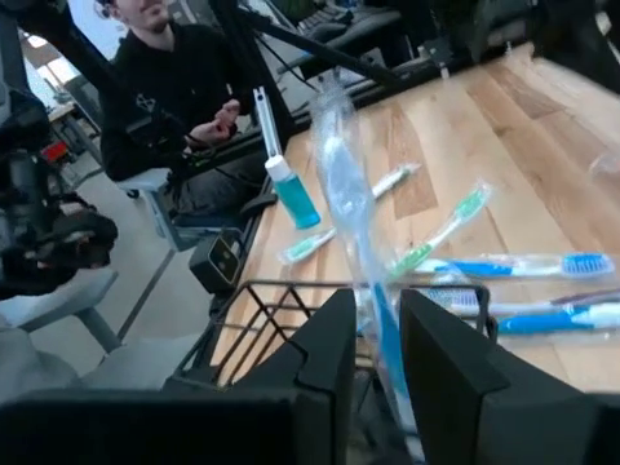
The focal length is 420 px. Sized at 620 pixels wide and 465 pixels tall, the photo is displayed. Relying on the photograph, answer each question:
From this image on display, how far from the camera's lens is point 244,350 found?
0.378 meters

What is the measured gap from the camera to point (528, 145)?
1.441 ft

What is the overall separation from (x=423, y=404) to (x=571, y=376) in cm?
19.8

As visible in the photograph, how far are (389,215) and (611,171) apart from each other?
207 mm

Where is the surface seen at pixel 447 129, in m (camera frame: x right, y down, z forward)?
(0.185, -0.138, 0.554)

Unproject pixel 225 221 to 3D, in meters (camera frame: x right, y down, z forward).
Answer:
(-0.305, -0.040, 1.557)

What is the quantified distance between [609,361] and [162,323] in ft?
7.379

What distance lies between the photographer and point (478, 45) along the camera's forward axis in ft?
1.077

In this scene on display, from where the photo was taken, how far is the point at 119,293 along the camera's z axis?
276.2 centimetres

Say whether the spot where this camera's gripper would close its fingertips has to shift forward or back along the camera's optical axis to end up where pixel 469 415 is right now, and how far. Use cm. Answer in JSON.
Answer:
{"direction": "back", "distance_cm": 4.7}

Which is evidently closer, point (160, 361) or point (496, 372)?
point (496, 372)

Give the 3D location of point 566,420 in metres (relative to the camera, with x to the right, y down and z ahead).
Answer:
(0.025, 0.018, 0.038)

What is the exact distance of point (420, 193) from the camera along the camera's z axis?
0.459m

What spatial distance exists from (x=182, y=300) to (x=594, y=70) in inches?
89.18

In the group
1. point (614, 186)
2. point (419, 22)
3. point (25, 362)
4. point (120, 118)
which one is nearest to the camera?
point (614, 186)

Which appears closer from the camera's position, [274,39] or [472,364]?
[472,364]

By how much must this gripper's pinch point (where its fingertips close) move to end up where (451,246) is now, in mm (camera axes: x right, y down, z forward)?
(108, -7, 258)

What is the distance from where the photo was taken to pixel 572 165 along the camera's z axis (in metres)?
0.378

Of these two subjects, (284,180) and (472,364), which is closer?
(472,364)

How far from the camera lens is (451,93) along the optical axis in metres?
0.652

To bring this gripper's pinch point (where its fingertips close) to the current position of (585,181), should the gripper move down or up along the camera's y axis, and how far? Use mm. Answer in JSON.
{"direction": "up", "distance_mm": 64}

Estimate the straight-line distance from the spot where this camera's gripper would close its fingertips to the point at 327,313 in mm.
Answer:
24

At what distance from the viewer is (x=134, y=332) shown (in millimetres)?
2281

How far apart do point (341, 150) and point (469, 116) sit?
0.490 metres

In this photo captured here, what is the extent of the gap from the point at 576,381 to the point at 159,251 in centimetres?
304.8

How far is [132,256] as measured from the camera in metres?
3.179

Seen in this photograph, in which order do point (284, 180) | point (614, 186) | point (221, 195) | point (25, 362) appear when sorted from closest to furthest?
point (614, 186) → point (284, 180) → point (25, 362) → point (221, 195)
